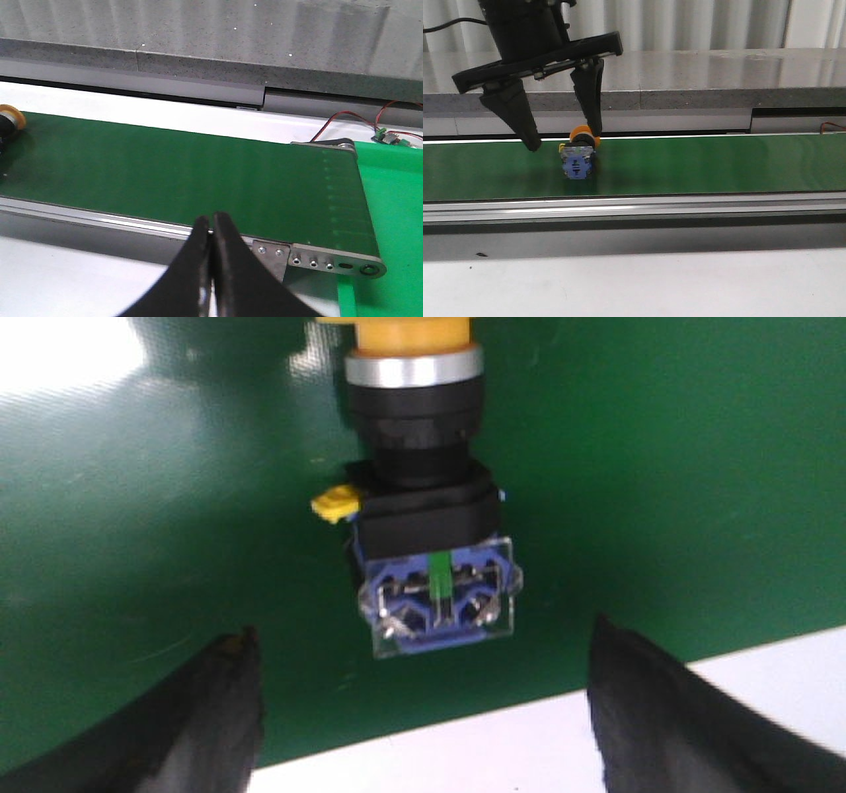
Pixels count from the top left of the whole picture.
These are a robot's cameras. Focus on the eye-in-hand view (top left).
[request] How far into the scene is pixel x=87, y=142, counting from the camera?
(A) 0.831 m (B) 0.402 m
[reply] (B)
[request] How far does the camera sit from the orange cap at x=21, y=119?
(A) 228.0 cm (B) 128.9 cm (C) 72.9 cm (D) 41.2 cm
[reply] (D)
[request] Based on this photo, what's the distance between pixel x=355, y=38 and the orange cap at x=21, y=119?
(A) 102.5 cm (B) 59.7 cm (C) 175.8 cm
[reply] (B)
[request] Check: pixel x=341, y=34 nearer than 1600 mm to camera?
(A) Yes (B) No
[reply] (A)
